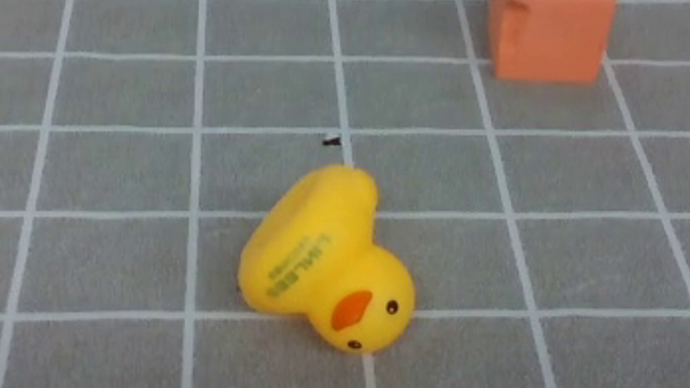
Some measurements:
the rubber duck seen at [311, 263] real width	4.7 cm
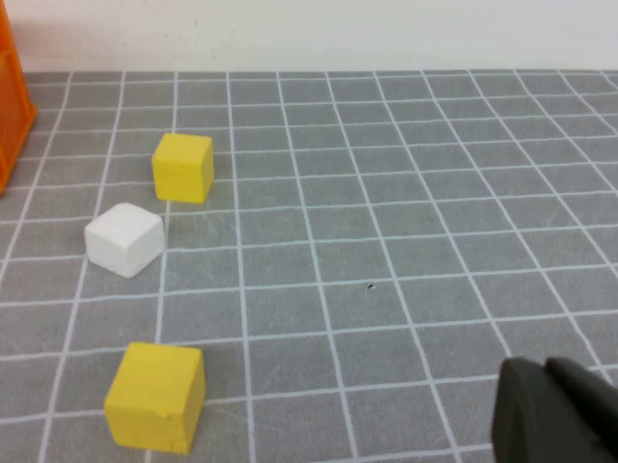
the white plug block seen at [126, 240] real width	4.6 cm
